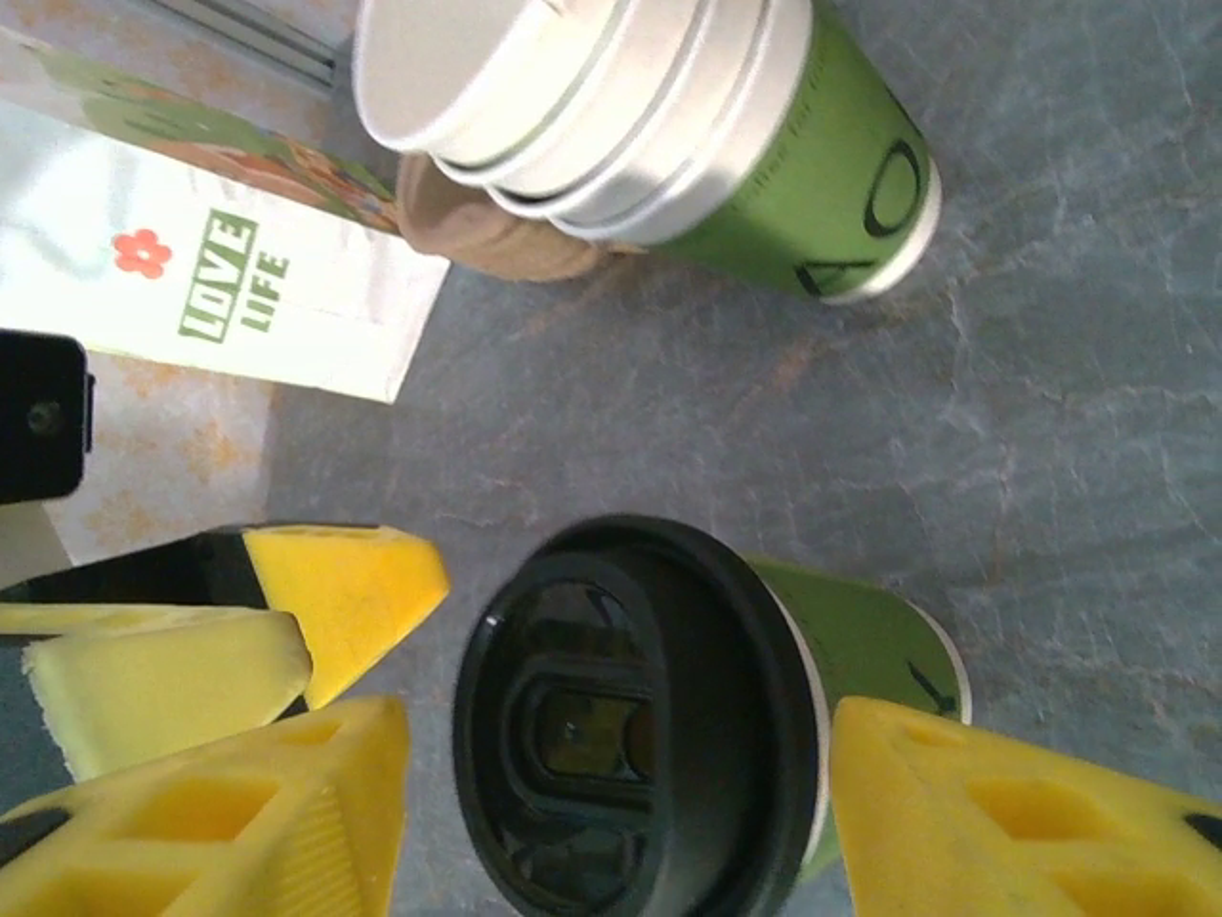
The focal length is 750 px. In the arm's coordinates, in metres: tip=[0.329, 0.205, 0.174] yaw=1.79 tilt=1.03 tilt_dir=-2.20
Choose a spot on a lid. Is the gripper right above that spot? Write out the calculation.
Lid: at (638, 753)
Where the gripper would land: (829, 710)
Error right in the picture ≈ -0.031 m
Error up in the picture ≈ -0.009 m
Picture right, in the arm's axes = (cos(yaw), sin(yaw)) = (cos(1.79), sin(1.79)) = (-0.217, 0.976)
Picture up, in the arm's axes = (-sin(yaw), cos(yaw)) = (-0.976, -0.217)
Move = error right × picture right + error up × picture up = -0.031 × (-0.217, 0.976) + (-0.009) × (-0.976, -0.217) = (0.016, -0.028) m
Goal = tip + move = (0.329, 0.205) + (0.016, -0.028) = (0.345, 0.177) m
Length of the move = √(0.016² + (-0.028)²) = 0.032 m
Lined up (within 0.02 m)? 0.032 ≥ 0.02, so no
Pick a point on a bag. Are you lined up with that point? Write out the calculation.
Bag: at (180, 234)
Where the gripper would land: (829, 710)
Error right in the picture ≈ -0.328 m
Error up in the picture ≈ 0.214 m
Picture right, in the arm's axes = (cos(yaw), sin(yaw)) = (cos(1.79), sin(1.79)) = (-0.217, 0.976)
Picture up, in the arm's axes = (-sin(yaw), cos(yaw)) = (-0.976, -0.217)
Move = error right × picture right + error up × picture up = -0.328 × (-0.217, 0.976) + 0.214 × (-0.976, -0.217) = (-0.138, -0.367) m
Goal = tip + move = (0.329, 0.205) + (-0.138, -0.367) = (0.191, -0.162) m
Length of the move = √((-0.138)² + (-0.367)²) = 0.392 m
Lined up (within 0.02 m)? 0.392 ≥ 0.02, so no
